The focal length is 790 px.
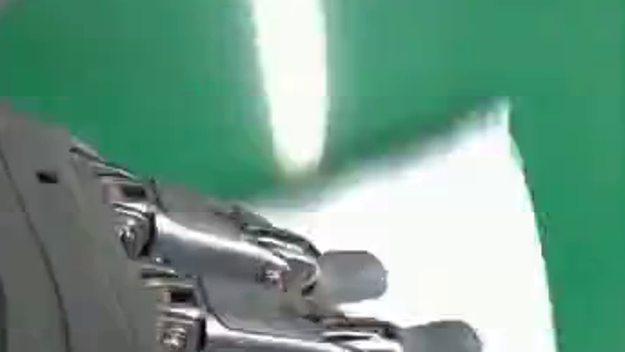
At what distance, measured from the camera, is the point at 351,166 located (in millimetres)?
415

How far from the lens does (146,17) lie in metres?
0.34

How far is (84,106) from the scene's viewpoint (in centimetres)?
33.7

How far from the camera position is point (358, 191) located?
42.1 centimetres

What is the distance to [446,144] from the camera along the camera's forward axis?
1.484 feet

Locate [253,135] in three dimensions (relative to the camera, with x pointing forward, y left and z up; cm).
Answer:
(38.1, 2.6, 1.9)

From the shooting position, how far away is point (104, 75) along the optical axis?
33.7 cm

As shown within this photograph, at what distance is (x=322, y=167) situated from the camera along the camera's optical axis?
1.330ft

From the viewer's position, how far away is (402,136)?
432 millimetres

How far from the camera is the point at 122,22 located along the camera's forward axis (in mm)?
335
